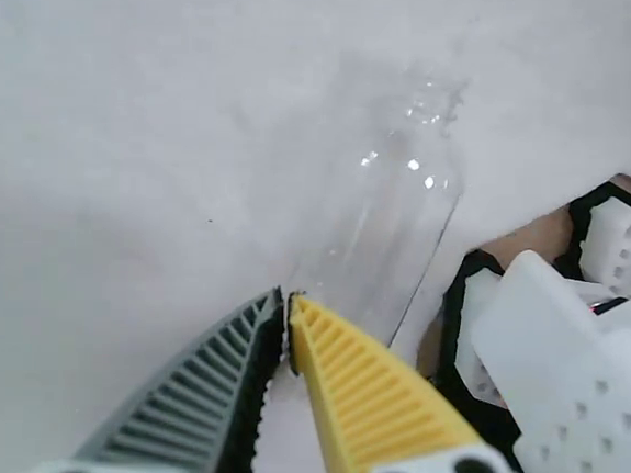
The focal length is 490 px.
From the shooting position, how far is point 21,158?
0.163 metres

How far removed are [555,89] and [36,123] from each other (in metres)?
0.172

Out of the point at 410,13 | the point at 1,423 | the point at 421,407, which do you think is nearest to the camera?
the point at 421,407

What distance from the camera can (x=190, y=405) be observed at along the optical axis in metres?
0.092

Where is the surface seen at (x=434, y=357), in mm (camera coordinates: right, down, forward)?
(51, 52, 215)

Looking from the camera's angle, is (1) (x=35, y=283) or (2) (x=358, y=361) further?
(1) (x=35, y=283)

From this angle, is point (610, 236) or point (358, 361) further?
point (610, 236)

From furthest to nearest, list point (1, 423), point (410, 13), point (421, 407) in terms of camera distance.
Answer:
point (1, 423)
point (410, 13)
point (421, 407)

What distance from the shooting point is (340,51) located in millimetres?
157

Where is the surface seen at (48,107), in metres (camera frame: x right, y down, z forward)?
(-0.083, -0.041, 0.156)

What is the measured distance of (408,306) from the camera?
0.202 m

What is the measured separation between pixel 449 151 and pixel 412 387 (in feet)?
0.333

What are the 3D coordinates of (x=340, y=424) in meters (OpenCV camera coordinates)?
(0.005, 0.035, 0.093)

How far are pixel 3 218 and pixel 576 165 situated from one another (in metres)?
0.204

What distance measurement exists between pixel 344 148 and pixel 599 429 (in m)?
0.110

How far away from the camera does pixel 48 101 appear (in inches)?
6.13

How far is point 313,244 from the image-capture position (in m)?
0.185

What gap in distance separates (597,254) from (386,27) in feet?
0.369

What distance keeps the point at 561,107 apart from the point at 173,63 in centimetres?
13.1

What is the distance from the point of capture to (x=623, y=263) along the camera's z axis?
0.584 ft

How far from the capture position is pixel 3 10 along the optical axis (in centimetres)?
14.4

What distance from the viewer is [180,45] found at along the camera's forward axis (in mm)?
152

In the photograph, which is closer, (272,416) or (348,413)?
(348,413)
